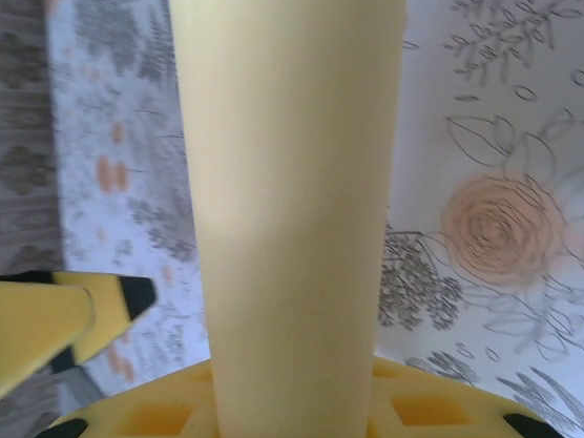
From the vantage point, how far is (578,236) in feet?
0.42

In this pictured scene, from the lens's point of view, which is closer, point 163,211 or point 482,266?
point 482,266

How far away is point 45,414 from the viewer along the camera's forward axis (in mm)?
654

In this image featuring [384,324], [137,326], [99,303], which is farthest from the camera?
[137,326]

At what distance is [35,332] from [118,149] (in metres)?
0.26

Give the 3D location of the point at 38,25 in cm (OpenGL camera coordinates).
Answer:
(-32.8, 25.0, -51.7)

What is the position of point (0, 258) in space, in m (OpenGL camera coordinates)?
(-0.401, -0.055, -0.554)

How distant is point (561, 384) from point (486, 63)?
112 mm

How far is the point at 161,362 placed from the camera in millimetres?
362

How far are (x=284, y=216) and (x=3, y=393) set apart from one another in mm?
136

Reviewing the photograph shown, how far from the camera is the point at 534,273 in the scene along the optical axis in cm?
13.9

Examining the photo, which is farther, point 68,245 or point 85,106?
point 68,245

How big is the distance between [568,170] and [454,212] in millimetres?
40

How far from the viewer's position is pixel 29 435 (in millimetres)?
645

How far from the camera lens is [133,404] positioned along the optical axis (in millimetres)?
68

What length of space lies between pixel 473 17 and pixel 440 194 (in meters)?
0.06

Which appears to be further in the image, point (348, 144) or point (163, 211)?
point (163, 211)

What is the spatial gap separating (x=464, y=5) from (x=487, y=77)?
0.088 ft

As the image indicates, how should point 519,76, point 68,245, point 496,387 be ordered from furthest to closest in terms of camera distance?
point 68,245 → point 496,387 → point 519,76

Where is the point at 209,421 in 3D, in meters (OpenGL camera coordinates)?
(-0.013, -0.031, -0.062)

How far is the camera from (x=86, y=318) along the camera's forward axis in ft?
0.49

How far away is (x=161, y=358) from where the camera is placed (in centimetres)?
36.1

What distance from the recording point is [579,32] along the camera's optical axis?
4.75 inches
